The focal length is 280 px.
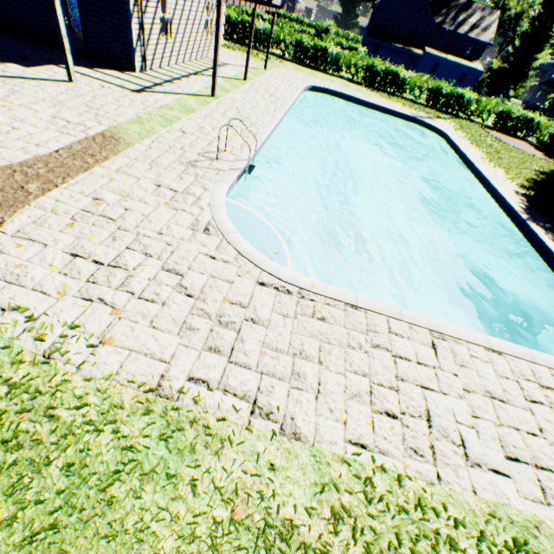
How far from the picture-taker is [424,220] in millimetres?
13922

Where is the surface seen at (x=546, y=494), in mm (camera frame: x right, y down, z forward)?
(3272, 2642, 3361)

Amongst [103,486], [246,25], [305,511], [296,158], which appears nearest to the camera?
[103,486]

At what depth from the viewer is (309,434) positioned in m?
3.20

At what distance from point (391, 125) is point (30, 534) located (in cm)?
2443

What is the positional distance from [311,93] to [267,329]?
796 inches

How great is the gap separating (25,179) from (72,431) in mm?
4864

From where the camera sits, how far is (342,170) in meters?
16.6

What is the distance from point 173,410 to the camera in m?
3.03

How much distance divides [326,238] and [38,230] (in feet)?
24.3

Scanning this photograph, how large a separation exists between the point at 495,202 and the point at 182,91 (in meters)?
13.8

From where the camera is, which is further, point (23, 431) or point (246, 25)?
point (246, 25)

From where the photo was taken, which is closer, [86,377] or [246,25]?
[86,377]

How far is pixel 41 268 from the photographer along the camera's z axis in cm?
387

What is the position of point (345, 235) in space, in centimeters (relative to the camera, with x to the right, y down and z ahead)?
(266, -162, 1071)

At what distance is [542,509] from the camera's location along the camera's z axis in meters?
3.23

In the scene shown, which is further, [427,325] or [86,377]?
[427,325]

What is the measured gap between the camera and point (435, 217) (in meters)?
14.6

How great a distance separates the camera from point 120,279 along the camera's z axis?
13.3 feet

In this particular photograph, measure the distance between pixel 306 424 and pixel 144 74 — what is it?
14.3 meters

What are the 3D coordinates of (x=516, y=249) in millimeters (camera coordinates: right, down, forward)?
(8641, -984, 10000)

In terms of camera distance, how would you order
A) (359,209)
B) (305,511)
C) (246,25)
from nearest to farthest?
1. (305,511)
2. (359,209)
3. (246,25)

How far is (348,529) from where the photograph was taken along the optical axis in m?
2.65
